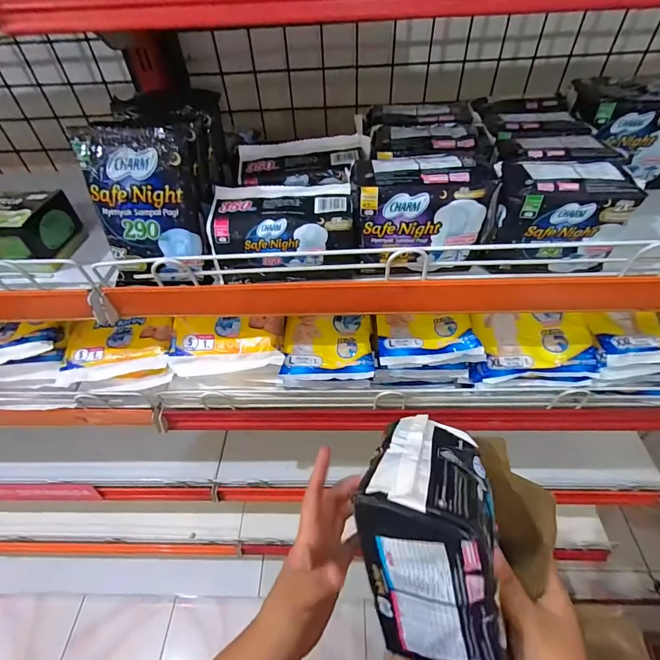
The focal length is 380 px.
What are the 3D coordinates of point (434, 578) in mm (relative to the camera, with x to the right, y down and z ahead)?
(69, 164, 250)

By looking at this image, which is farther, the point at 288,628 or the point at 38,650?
the point at 38,650

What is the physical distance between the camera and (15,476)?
76.2cm

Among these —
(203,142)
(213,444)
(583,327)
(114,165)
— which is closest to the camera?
(114,165)

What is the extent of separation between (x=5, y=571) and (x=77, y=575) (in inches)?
7.86

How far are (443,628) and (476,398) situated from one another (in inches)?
12.21

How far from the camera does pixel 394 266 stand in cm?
38.4

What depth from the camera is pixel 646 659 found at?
0.74m

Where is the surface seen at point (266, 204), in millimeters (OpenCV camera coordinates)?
(-63, -125, 375)

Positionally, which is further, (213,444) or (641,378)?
(213,444)

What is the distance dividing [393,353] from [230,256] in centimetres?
22.3

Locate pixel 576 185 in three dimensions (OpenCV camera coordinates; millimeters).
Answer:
(214, -125, 328)

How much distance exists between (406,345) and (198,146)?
0.32 m

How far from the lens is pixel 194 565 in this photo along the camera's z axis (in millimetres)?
1202

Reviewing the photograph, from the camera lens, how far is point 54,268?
0.44 metres

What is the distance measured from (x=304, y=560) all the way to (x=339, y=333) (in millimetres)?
261

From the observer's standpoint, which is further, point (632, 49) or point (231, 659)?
point (632, 49)

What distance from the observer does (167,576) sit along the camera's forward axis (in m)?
1.20

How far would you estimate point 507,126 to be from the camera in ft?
1.40

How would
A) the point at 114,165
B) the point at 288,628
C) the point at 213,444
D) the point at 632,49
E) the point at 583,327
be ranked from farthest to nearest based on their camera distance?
the point at 213,444, the point at 632,49, the point at 583,327, the point at 114,165, the point at 288,628

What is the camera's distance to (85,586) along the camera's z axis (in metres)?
1.19

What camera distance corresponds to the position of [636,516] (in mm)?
1227

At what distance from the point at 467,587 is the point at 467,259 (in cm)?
27.9
